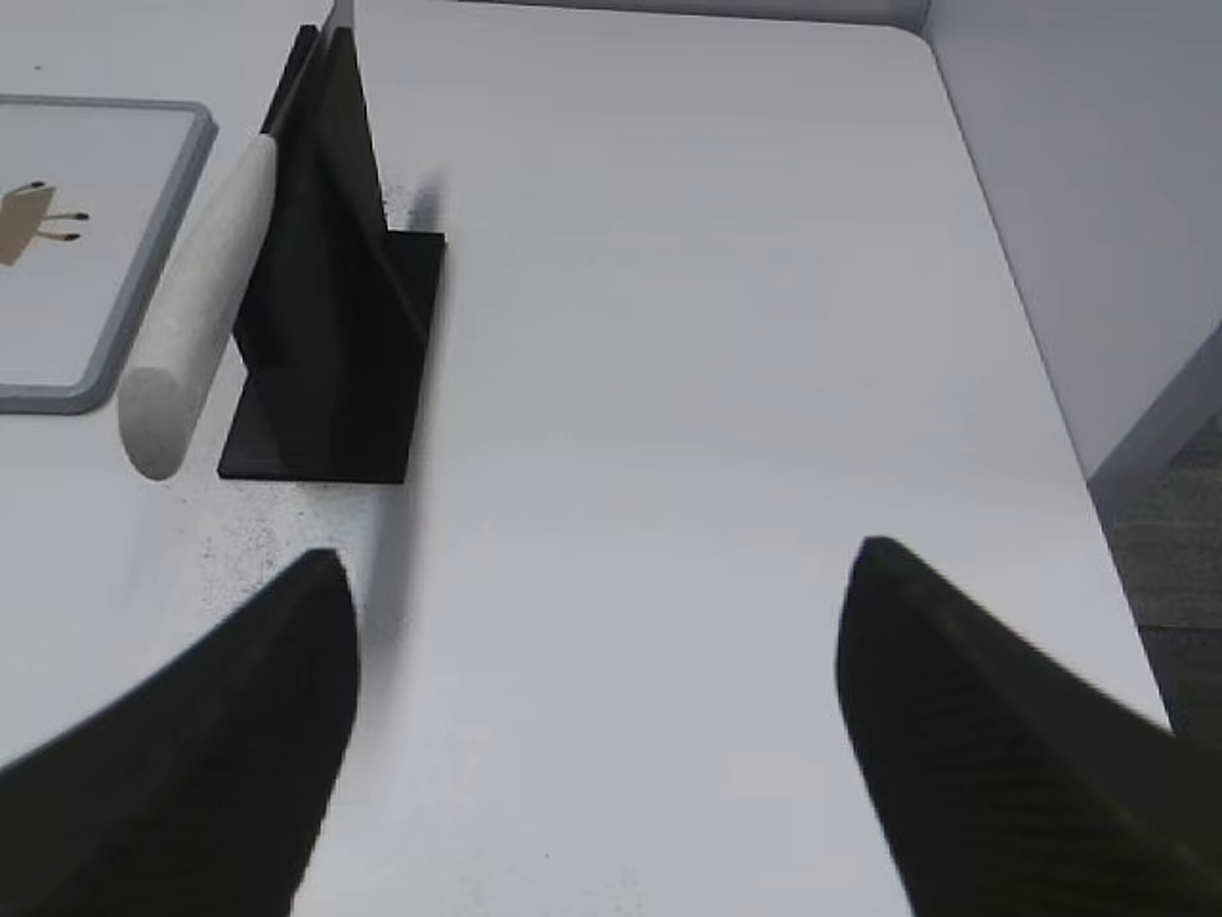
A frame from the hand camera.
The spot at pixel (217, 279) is 5.7 in above the table.
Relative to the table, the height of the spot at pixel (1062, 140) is 2.9 in.
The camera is 13.7 in above the table.
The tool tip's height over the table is 9.3 in.
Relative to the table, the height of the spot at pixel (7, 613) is 0.0 in.
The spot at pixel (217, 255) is 5.8 in above the table.
